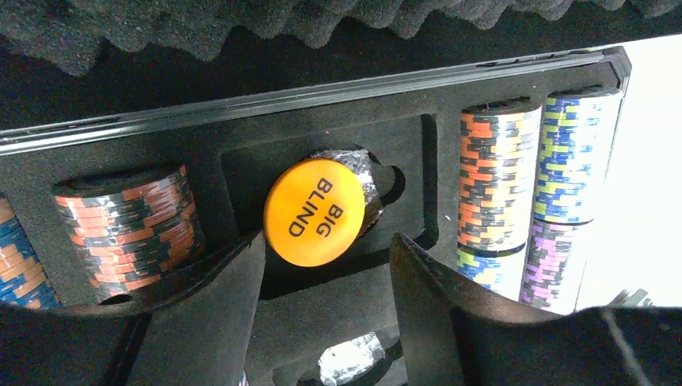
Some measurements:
For alignment with the orange button @ [316, 199], what lateral step should the arm take in centimetres? -> left by 0.4
Tell me the distance from the camera to the orange button @ [316, 199]. Measure in centimetres. Just the number. -> 14.5
